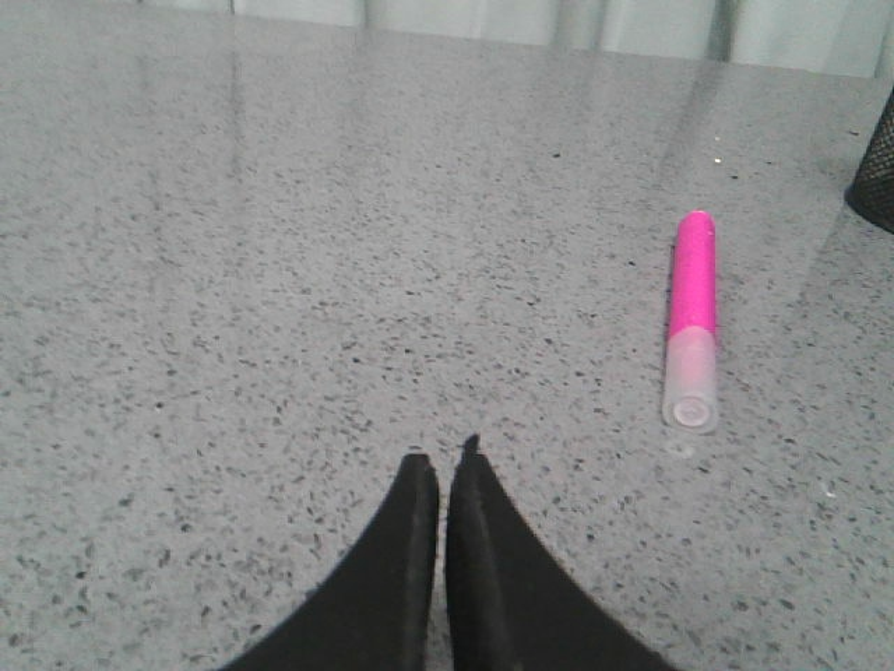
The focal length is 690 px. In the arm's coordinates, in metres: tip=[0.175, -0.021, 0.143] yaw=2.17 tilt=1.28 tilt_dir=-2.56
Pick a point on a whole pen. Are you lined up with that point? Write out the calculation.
Whole pen: pixel (694, 319)
Where the gripper would land if lowered vertically: (427, 647)
Error right in the picture ≈ 0.089 m
Error up in the picture ≈ 0.115 m
Picture right, in the arm's axes = (cos(yaw), sin(yaw)) = (cos(2.17), sin(2.17)) = (-0.564, 0.826)
Picture up, in the arm's axes = (-sin(yaw), cos(yaw)) = (-0.826, -0.564)
Move = error right · picture right + error up · picture up = 0.089 · (-0.564, 0.826) + 0.115 · (-0.826, -0.564) = (-0.145, 0.009) m
Target = tip + move = (0.175, -0.021) + (-0.145, 0.009) = (0.030, -0.012) m
Length of the move = √((-0.145)² + 0.009²) = 0.145 m
Lined up (within 0.02 m)? 0.145 ≥ 0.02, so no
